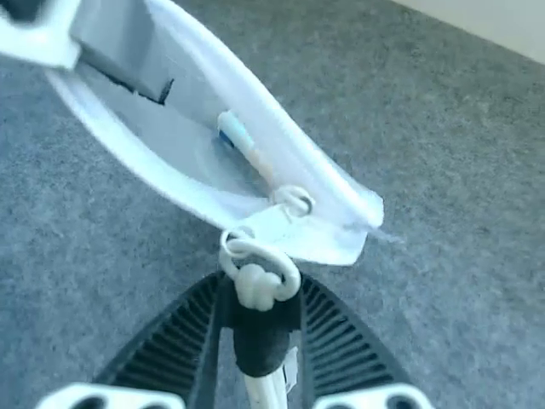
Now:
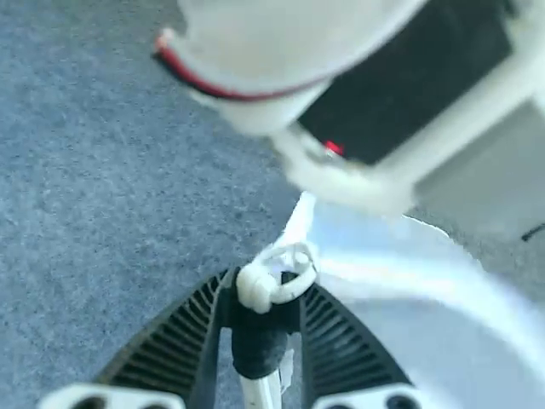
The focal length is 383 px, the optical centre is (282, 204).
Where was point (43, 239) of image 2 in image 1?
[84, 251]
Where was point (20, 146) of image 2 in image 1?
[57, 149]
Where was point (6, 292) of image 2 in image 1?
[49, 312]
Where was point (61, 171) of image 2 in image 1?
[101, 174]
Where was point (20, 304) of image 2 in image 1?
[64, 325]
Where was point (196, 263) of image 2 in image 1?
hidden
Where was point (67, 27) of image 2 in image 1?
hidden
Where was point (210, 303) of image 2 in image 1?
on the gripper
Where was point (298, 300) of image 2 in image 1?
on the gripper
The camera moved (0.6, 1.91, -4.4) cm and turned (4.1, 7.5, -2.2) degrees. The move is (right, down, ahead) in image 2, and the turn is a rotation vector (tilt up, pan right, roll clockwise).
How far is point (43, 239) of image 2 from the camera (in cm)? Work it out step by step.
Match in image 1: (84, 251)
Lens distortion: small
Corrected for the turn = (84, 251) rotated by (-4.1, -7.5, 2.2) degrees = (10, 275)
Disparity in y = 275 − 239 = 36 px
Pixels from centre = 275 − 204 = 71 px
Depth = (focal length × move down − pixels from centre × move ahead) ÷ disparity = (383 × 1.91 − 71 × (-4.4)) ÷ 36 = (731.53 − (-312.4)) ÷ 36 = 1043.93 ÷ 36 = 29.0 cm
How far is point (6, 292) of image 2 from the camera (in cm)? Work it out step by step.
Match in image 1: (49, 312)
Lens distortion: small
Corrected for the turn = (49, 312) rotated by (-4.1, -7.5, 2.2) degrees = (-38, 343)
Disparity in y = 343 − 292 = 51 px
Pixels from centre = 343 − 204 = 139 px
Depth = (focal length × move down − pixels from centre × move ahead) ÷ disparity = (383 × 1.91 − 139 × (-4.4)) ÷ 51 = (731.53 − (-611.6)) ÷ 51 = 1343.13 ÷ 51 = 26.3 cm
